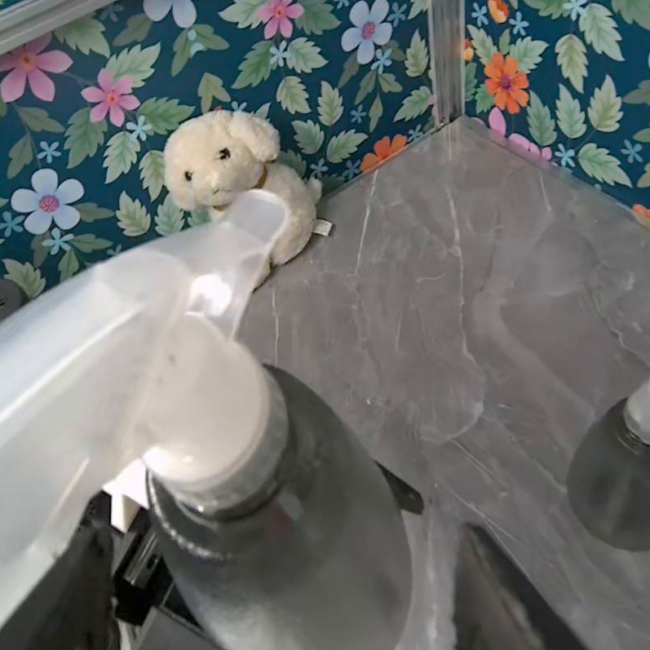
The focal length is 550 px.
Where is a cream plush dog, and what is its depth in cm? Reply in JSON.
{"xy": [218, 154], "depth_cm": 67.7}
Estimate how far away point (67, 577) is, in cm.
8.4
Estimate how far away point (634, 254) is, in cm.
65.4
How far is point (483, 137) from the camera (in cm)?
86.8
